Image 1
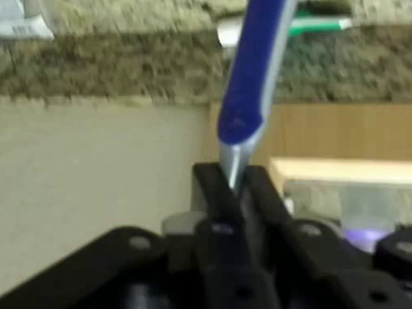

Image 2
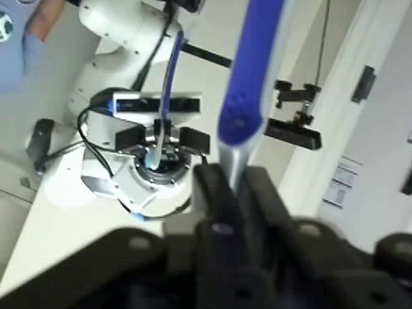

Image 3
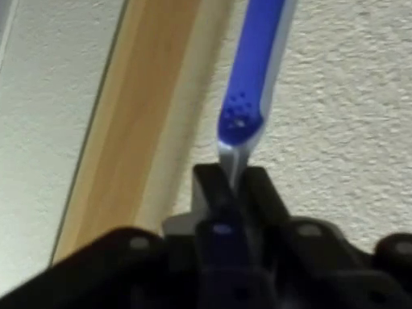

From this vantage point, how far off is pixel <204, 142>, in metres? 0.533 metres, roughly.
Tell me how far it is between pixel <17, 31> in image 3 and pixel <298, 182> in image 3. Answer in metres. I'd say 0.684 metres.
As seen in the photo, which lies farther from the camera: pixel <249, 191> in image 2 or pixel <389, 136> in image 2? Pixel <389, 136> in image 2.
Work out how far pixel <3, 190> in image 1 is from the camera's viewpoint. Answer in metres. It's about 0.568 metres away.
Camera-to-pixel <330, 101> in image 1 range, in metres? Depth: 0.517 metres.
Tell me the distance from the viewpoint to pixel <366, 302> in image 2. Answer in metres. 0.101 metres, roughly.
